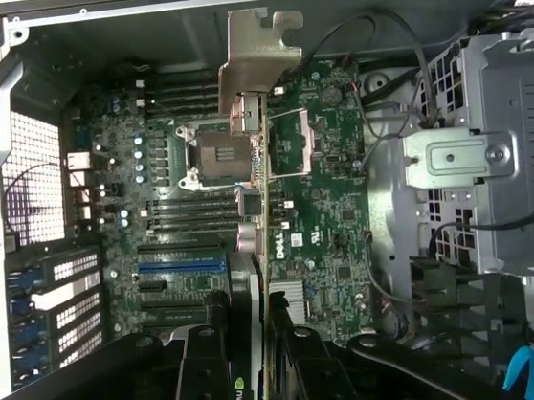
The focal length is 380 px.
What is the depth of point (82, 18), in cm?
26.2
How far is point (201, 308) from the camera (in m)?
0.40
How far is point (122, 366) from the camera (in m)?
0.09
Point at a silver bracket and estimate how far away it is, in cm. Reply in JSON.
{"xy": [445, 158], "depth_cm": 30.1}
